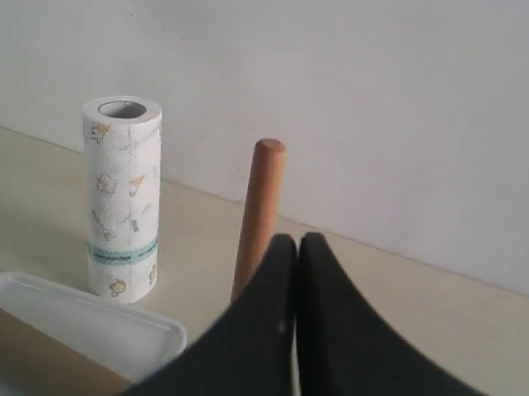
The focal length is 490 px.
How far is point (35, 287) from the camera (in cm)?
60.6
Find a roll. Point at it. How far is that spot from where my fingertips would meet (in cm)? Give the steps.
Where the fingertips would meet: at (300, 267), depth ≈ 12.0 cm
Roll: at (121, 124), depth ≈ 51.1 cm
Forward = object depth - fingertip depth = 51.1 - 12.0 = 39.1 cm
Right of the fingertips ≈ -18.9 cm
Down from the fingertips ≈ -4.6 cm
Distance = √(forward² + right² + down²) = √(39.1² + (-18.9)² + (-4.6)²) = 43.7 cm
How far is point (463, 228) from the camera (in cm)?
72.6
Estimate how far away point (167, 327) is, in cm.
58.0
